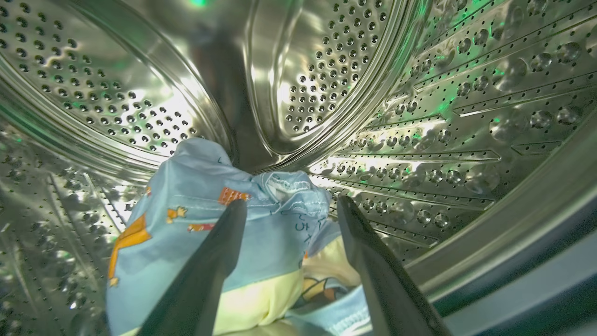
**Question:** What's the distance from my viewpoint to the spot at [274, 150]?
**Answer:** 38.9 cm

**Question:** distance camera the spot at [525, 170]
**Answer:** 17.6 cm

**Question:** Say the depth of the spot at [472, 129].
**Answer:** 21.9 cm

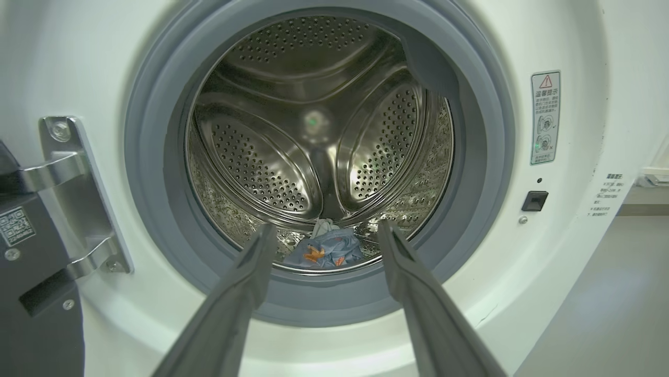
**Question:** What's the distance from my viewpoint to the spot at [346, 199]?
**Answer:** 65.6 cm

**Question:** distance camera the spot at [551, 64]
**Answer:** 20.0 cm

**Question:** Say the depth of the spot at [501, 278].
**Answer:** 29.4 cm

